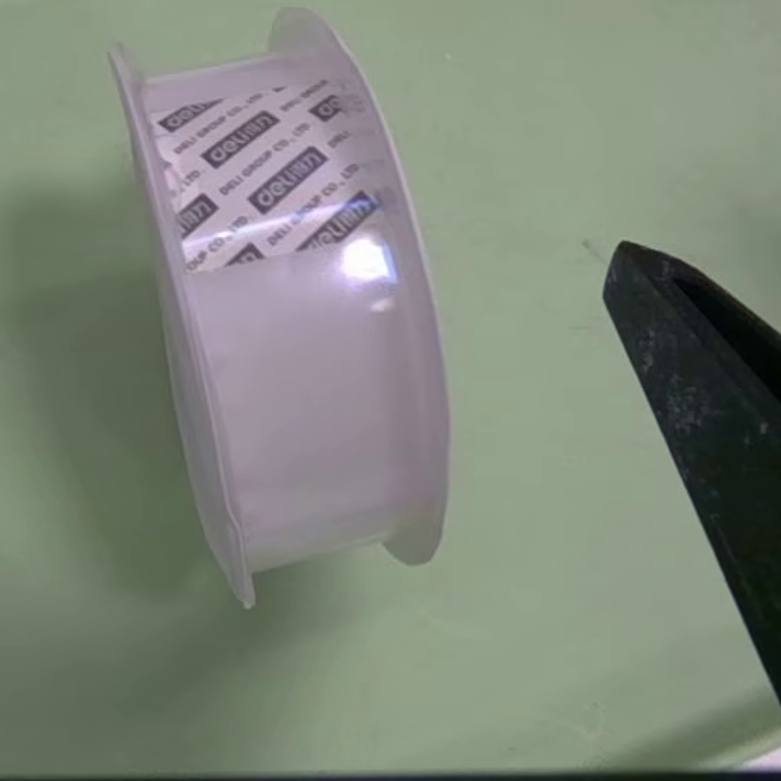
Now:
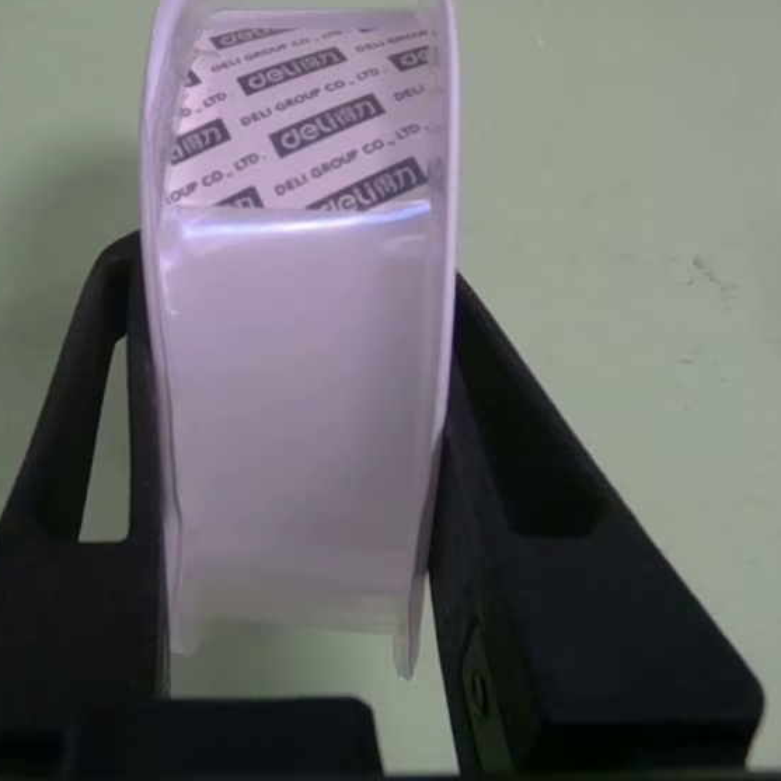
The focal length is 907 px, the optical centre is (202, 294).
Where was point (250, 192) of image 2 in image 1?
moved
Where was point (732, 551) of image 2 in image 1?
[615, 487]
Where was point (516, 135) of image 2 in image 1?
[428, 137]
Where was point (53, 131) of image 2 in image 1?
[19, 142]
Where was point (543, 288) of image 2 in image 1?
[452, 268]
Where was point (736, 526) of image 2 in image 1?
[618, 465]
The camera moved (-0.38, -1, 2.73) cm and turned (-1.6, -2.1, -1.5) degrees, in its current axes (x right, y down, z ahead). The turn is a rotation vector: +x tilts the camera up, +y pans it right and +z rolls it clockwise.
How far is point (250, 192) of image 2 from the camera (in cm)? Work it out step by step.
In image 1: it moved, so can't triangulate
Estimated depth: about 13.2 cm
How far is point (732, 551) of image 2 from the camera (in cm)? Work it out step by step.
In image 1: (615, 487)
Lens distortion: small
Corrected for the turn = (615, 487) rotated by (1.6, 2.1, 1.5) degrees = (648, 475)
Shift in x = 648 - 732 = -84 px
Pixels from centre = 648 - 202 = 446 px
Depth = (focal length * move right - pixels from centre * move ahead) / shift = (907 * (-0.38) - 446 * 2.73) / (-84) = (-344.66 - 1217.58) / (-84) = -1562.24 / (-84) = 18.6 cm
